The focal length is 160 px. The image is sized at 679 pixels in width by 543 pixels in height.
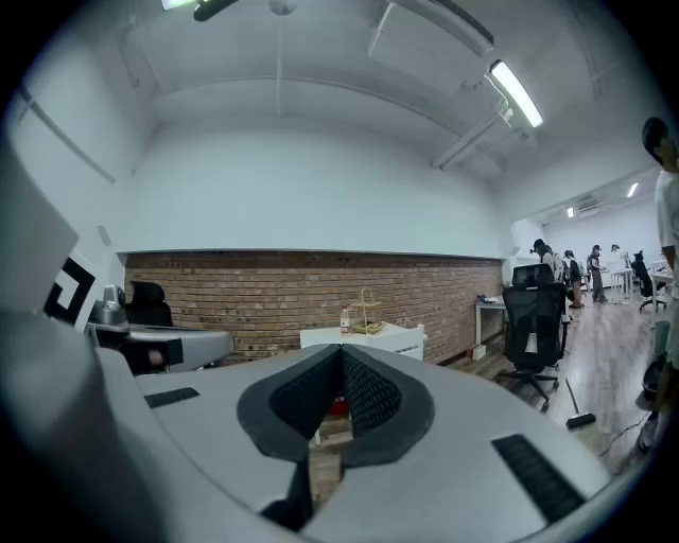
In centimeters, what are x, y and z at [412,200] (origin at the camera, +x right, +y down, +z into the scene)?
(81.6, -77.3, 168.8)

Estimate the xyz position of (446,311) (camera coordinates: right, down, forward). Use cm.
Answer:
(130.8, 53.6, 177.2)

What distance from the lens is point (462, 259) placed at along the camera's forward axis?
1.98 metres

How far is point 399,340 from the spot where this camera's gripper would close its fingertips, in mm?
849

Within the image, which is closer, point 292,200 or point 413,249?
point 292,200

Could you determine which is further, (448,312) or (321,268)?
(448,312)

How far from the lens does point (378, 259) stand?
160.9 centimetres

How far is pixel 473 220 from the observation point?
79.20 inches

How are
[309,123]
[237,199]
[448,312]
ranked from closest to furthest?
[237,199] < [309,123] < [448,312]

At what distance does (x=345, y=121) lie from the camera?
5.327 feet

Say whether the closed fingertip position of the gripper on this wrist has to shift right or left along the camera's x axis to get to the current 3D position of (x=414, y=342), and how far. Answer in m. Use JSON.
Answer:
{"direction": "right", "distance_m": 0.429}

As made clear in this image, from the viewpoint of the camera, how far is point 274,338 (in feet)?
4.10

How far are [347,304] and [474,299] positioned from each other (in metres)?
1.99

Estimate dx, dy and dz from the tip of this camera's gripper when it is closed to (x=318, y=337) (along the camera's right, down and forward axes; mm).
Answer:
(-153, 448, 998)

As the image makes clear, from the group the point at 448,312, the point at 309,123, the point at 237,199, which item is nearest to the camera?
the point at 237,199

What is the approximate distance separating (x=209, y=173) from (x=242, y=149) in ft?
1.34

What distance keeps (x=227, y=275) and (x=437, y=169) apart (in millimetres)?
2925

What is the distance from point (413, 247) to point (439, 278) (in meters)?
0.61

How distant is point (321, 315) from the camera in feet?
4.54

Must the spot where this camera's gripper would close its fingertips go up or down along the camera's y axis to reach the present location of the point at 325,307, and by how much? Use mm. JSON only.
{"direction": "down", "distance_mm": 291}

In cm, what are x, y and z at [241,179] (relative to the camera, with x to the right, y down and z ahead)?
(-90.8, -80.8, 122.9)

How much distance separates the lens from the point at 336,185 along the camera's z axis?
57.49 inches

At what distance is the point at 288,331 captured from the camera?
50.76 inches

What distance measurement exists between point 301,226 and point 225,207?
70.0 centimetres

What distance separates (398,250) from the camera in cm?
153.8

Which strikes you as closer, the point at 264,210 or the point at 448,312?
the point at 264,210

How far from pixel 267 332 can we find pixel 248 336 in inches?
6.73
